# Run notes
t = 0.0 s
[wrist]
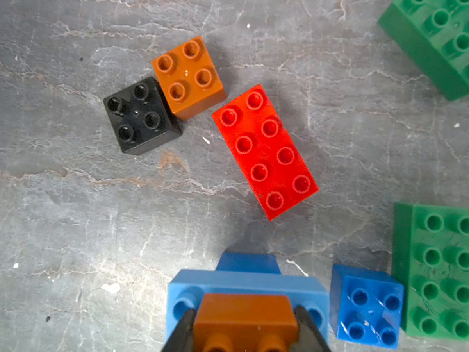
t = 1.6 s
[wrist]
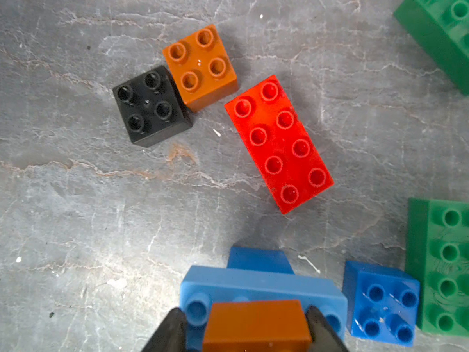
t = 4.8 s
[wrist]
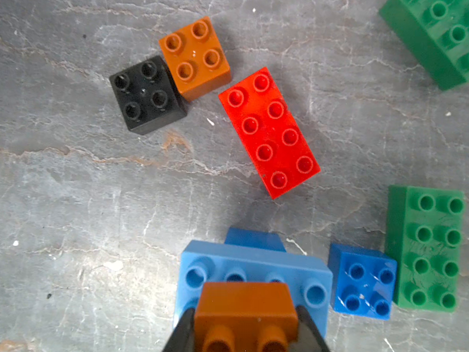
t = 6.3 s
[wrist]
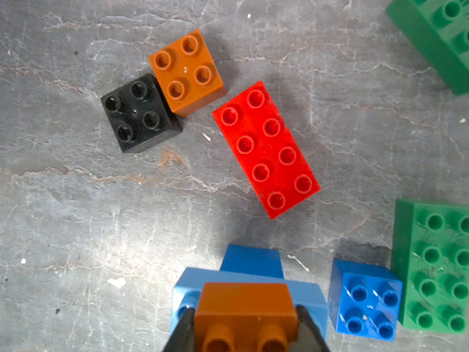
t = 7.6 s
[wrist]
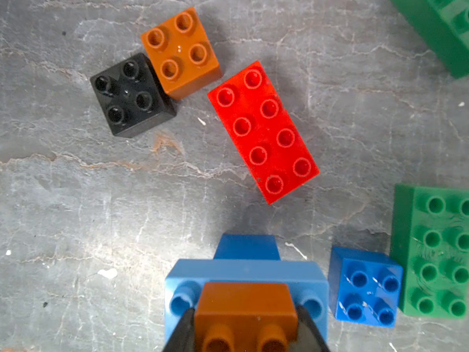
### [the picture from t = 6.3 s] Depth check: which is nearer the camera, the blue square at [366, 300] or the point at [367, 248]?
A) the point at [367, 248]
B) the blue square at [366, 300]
B

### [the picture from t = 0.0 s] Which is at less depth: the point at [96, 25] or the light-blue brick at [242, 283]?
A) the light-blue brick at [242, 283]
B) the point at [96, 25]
A

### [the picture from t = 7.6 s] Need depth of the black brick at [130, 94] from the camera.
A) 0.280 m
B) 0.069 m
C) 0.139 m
C

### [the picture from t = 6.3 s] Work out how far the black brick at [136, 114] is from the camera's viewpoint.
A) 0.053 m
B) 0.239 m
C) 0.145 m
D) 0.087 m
C

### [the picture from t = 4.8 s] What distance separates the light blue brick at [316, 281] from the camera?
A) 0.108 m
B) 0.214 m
A

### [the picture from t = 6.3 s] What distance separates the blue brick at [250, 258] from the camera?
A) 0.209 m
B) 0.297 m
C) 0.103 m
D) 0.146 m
D

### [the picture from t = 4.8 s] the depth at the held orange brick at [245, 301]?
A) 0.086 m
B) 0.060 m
A

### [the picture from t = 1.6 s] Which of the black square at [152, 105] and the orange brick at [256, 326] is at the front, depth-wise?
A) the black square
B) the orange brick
B

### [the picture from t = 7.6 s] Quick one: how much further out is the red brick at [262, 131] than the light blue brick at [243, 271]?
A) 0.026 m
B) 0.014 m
A

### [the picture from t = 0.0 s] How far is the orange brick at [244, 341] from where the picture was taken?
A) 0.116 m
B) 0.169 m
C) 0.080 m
C

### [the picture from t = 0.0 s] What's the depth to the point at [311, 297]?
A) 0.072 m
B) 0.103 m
B

